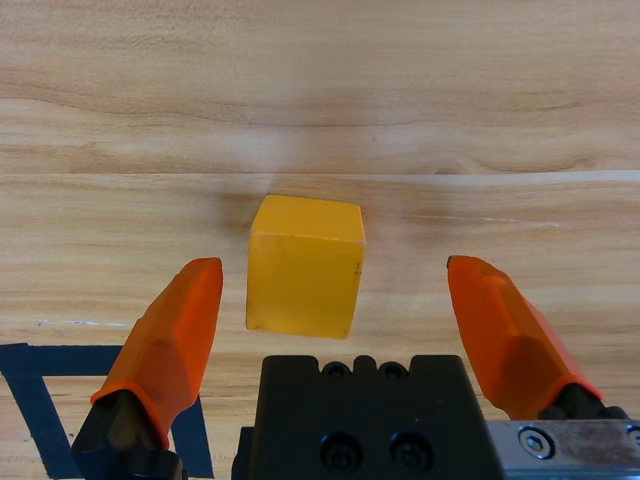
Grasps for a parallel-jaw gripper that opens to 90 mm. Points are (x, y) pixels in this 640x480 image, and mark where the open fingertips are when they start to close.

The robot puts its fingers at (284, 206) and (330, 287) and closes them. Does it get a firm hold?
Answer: No

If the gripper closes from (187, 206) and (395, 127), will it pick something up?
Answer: No

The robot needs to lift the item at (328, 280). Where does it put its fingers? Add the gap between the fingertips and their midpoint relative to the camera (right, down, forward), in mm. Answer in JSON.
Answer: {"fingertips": [[231, 245], [379, 256]], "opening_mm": 61, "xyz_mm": [-6, 1, 161]}

